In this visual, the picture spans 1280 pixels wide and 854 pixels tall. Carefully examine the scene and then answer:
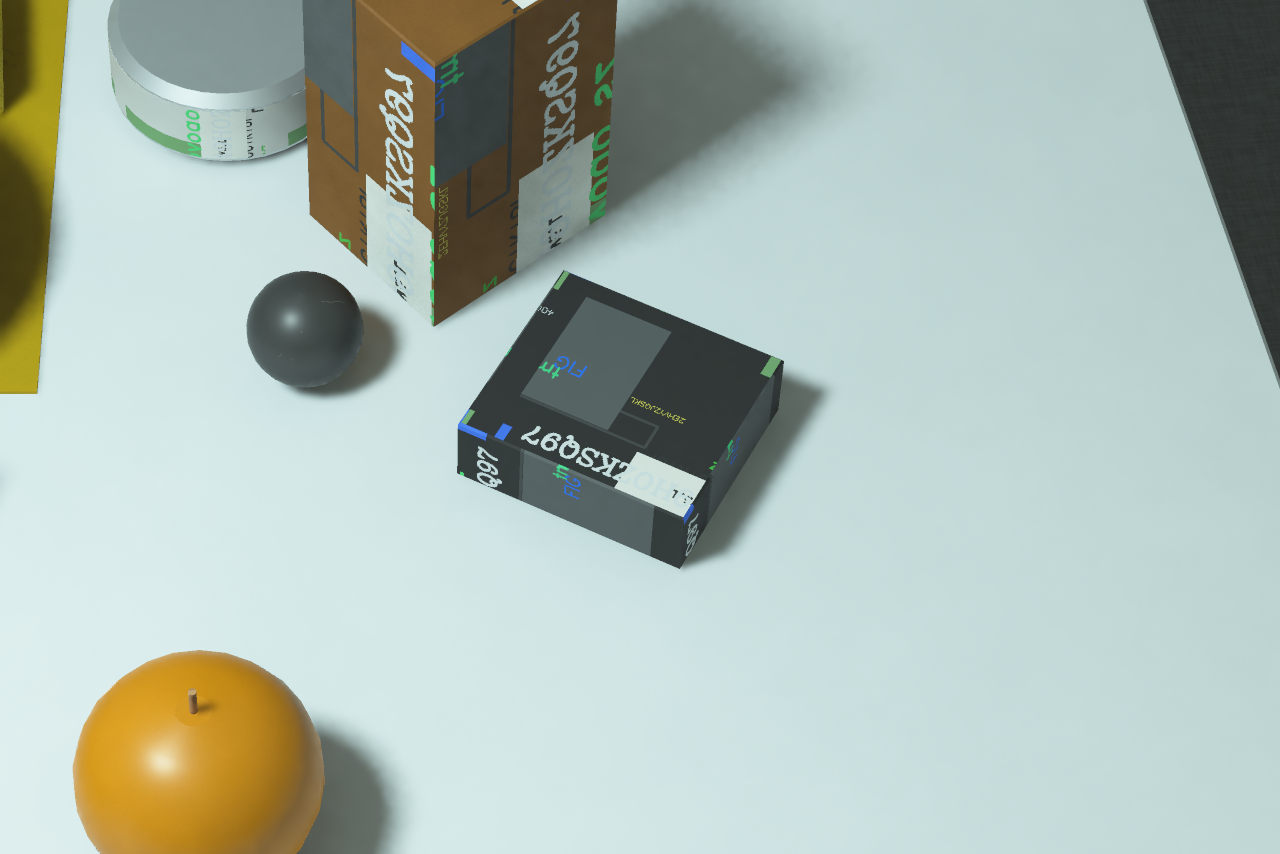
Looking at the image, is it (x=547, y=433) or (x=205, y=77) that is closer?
(x=547, y=433)

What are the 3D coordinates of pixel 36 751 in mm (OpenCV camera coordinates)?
(-192, 103, 1215)

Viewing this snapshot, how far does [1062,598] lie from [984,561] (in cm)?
2.9

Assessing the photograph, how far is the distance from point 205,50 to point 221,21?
1.5 cm

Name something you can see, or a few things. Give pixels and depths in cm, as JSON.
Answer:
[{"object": "ball", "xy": [304, 329], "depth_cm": 128.2}]

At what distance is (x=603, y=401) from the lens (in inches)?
50.30

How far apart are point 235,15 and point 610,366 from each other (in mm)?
204

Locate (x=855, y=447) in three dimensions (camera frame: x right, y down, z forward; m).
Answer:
(0.074, 0.007, 1.306)

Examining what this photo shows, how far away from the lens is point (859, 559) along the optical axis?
1277mm

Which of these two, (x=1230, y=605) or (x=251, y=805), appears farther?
(x=1230, y=605)

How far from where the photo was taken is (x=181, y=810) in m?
1.134

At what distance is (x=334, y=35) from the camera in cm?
126.9

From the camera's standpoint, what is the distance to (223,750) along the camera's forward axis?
44.79 inches

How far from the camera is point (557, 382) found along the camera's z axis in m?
1.282

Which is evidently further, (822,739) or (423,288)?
(423,288)

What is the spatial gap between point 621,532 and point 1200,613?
194mm

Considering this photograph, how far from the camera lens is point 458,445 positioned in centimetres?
127.8

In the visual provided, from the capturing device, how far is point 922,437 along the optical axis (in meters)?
1.310
